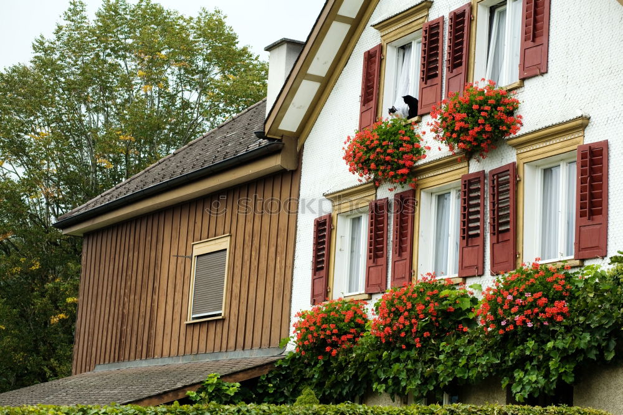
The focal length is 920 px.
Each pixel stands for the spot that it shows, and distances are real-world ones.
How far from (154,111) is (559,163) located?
2667 centimetres

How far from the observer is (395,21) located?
50.0 ft

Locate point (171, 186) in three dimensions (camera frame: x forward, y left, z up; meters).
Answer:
(18.70, 2.85, 0.42)

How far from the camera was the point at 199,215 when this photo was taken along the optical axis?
1855 cm

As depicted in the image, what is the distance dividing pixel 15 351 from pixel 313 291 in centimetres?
2100

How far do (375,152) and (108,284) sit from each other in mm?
9373

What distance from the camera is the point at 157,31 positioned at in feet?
129

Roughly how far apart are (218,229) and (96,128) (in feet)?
70.8

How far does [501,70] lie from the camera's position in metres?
13.1

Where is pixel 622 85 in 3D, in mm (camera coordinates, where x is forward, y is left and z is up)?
(11062, -3723, 1460)

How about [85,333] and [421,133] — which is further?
[85,333]

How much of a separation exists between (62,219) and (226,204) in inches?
249

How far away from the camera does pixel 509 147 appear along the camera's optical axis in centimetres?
1242

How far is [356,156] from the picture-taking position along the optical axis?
47.1 ft

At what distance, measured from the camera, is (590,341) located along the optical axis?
10094mm

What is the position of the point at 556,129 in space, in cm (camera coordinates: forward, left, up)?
(1162, -308, 98)

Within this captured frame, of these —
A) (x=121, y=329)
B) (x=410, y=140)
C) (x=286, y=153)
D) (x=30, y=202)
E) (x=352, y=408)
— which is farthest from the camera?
(x=30, y=202)

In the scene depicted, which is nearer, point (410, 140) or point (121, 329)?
point (410, 140)

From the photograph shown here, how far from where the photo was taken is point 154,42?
3838cm

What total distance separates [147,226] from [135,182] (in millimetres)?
1931

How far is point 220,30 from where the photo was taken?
128ft

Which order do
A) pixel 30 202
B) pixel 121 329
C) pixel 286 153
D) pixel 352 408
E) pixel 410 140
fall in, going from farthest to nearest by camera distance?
pixel 30 202 → pixel 121 329 → pixel 286 153 → pixel 410 140 → pixel 352 408

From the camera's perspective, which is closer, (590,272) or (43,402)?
(590,272)
